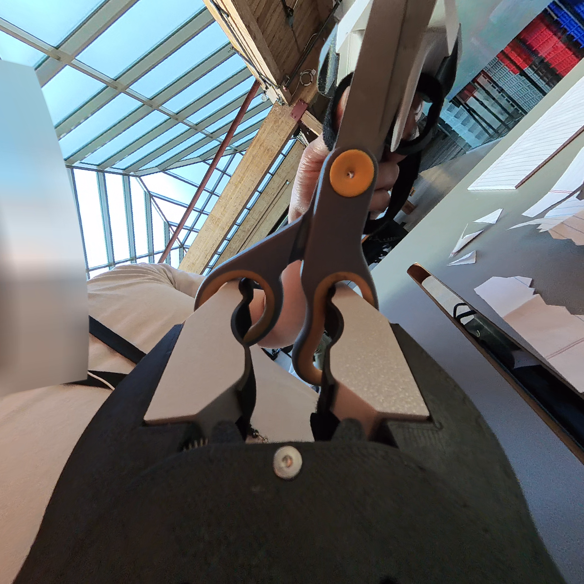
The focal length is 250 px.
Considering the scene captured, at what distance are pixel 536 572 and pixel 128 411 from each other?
87 mm

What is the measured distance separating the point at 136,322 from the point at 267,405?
0.628 feet

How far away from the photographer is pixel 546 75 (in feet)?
8.840

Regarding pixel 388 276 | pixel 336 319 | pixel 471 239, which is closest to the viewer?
pixel 336 319

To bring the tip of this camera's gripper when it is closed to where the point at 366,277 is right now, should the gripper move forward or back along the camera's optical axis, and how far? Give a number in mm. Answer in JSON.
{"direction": "back", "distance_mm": 41}

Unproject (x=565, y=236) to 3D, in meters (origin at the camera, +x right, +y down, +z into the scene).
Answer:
(0.181, -0.037, 0.162)

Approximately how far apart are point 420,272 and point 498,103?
483.8 cm

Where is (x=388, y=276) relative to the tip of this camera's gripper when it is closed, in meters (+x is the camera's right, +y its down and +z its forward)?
(0.174, -0.014, 0.282)

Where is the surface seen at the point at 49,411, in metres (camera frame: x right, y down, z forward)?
(-0.208, 0.102, 0.209)

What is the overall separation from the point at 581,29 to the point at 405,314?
386.1 centimetres

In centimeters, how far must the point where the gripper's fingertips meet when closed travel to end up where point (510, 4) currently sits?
366.4

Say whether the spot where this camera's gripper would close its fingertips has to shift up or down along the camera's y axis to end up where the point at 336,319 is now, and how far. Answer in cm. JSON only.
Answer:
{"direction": "down", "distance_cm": 2.4}

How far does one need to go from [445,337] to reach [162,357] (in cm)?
22.5

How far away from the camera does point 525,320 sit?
0.159m

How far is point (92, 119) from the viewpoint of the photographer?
4.411m

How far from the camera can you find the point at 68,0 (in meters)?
2.651

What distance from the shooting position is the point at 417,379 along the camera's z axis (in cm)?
7.1

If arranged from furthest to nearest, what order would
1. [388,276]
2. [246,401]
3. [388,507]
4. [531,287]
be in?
[388,276], [531,287], [246,401], [388,507]

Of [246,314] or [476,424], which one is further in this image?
[246,314]

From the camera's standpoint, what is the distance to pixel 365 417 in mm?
65

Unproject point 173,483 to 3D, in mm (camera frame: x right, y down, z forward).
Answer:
(-23, 37, 47)

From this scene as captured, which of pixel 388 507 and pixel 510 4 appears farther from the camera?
pixel 510 4

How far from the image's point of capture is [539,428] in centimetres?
11.9

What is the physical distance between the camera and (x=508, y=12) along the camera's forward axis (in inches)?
85.17

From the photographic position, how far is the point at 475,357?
17.6 centimetres

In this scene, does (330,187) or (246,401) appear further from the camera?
(330,187)

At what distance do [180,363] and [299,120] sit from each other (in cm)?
582.6
